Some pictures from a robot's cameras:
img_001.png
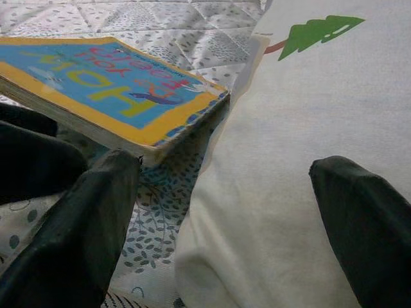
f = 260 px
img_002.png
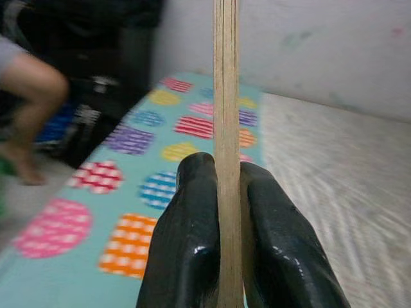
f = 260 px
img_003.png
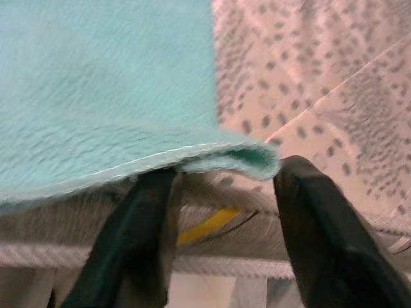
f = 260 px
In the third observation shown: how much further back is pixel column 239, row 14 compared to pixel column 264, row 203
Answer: About 3.4 cm.
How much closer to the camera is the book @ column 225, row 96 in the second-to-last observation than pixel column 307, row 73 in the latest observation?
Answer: 9.6 cm.
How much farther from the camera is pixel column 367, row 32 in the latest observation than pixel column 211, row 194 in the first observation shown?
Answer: 9.0 cm.
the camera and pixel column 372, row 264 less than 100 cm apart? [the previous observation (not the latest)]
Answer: Yes.
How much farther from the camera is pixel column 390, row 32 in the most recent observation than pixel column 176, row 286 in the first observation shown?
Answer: 10.6 cm.
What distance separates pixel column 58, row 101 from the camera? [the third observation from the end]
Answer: About 16.3 cm.
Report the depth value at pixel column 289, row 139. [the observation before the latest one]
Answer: About 95.9 cm.
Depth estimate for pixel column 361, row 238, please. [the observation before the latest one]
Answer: About 59.7 cm.
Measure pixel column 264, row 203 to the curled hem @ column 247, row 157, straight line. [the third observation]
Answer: About 4.3 cm.
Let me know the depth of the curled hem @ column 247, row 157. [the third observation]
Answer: About 10.6 cm.
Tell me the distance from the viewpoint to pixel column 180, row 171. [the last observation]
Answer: About 8.3 cm.
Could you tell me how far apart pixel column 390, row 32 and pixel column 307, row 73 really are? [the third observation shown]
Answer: About 13.9 cm.
